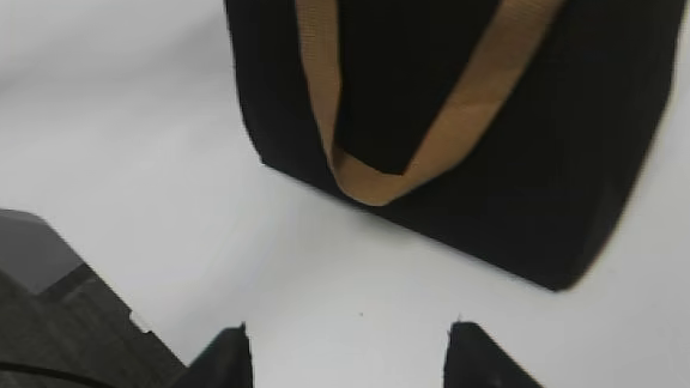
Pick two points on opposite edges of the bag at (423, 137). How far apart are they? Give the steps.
Physical span ≈ 26.0 cm
Endpoints: (250, 137), (652, 137)
Apparent span = 652 − 250 = 402 px
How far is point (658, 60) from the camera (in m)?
0.281
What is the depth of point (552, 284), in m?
0.354
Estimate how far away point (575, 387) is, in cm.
33.4
